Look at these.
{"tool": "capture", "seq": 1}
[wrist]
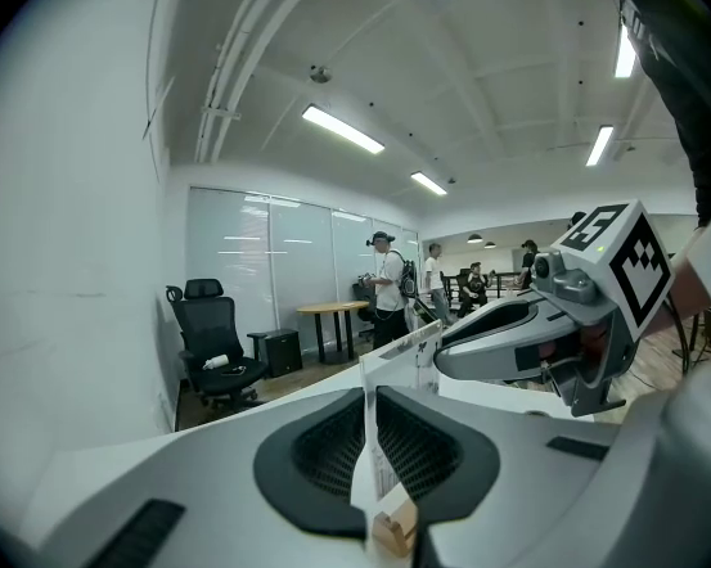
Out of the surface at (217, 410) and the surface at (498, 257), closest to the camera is the surface at (217, 410).
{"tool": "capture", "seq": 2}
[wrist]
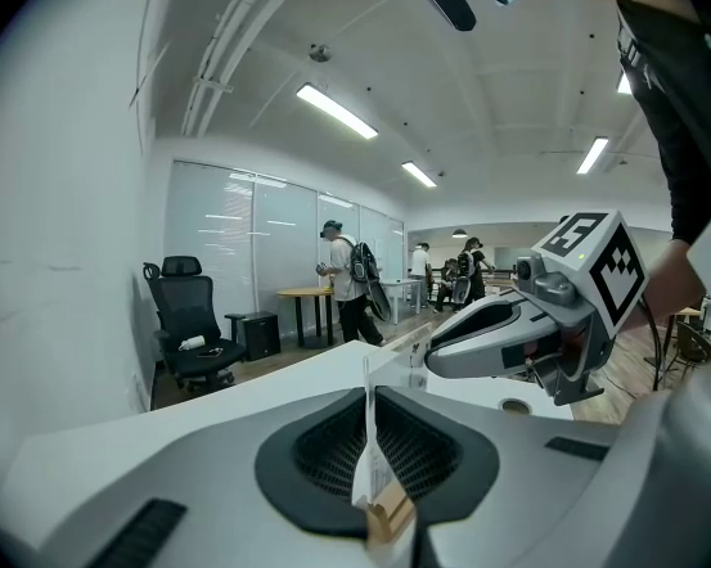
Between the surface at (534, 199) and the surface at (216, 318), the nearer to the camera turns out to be the surface at (216, 318).
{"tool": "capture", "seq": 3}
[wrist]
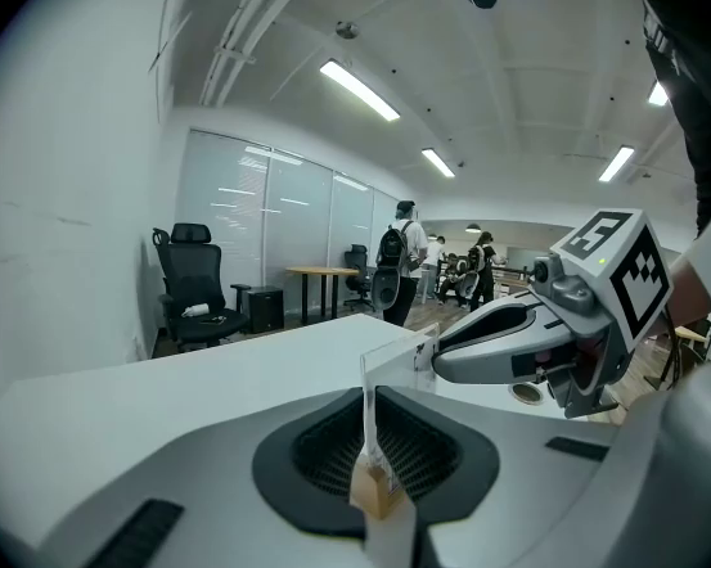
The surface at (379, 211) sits 3.75 meters from the camera.
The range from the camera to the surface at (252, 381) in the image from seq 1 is 1.16 meters.
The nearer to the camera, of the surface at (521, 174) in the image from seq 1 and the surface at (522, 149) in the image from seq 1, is the surface at (522, 149) in the image from seq 1.
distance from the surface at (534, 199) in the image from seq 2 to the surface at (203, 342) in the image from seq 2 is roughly 6.15 meters
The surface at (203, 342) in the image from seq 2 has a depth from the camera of 1.28 meters.
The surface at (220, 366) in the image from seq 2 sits 1.07 meters from the camera.
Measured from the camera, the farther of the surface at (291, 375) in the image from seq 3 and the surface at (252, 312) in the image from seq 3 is the surface at (252, 312) in the image from seq 3.
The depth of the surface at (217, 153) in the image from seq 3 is 1.73 meters.
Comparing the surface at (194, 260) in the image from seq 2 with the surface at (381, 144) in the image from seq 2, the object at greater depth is the surface at (381, 144) in the image from seq 2.
